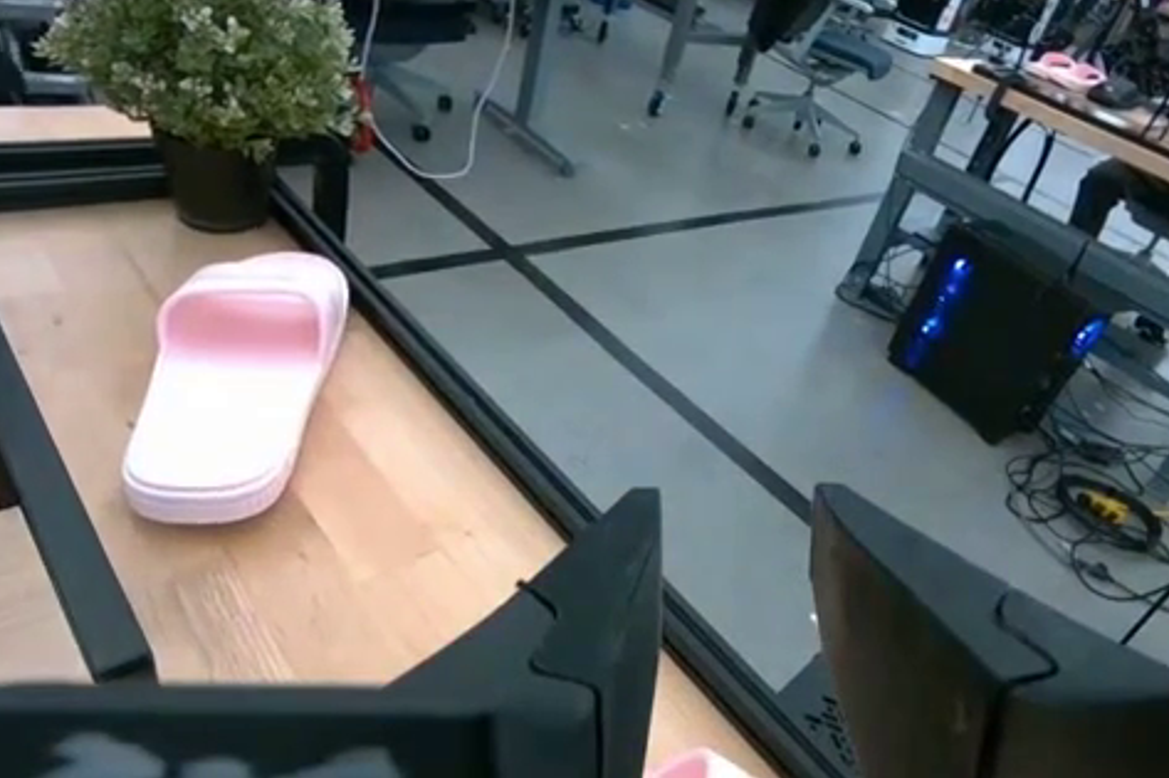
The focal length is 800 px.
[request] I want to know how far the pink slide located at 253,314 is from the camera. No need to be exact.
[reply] approximately 48 centimeters
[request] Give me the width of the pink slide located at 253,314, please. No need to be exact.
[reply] approximately 9 centimeters
